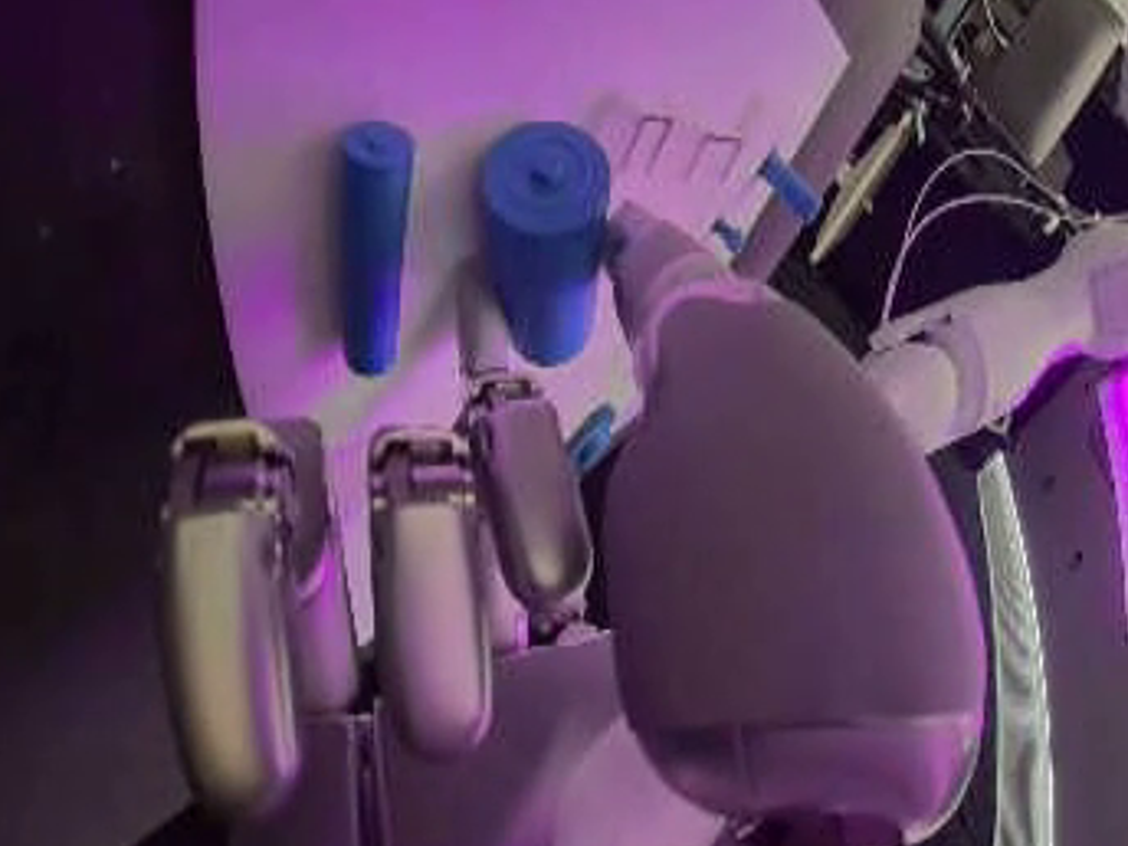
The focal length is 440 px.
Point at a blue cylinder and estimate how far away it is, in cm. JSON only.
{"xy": [372, 155], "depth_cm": 7.1}
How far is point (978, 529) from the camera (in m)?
2.32
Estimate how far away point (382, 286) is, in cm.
8.8
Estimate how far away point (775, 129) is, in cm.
24.8
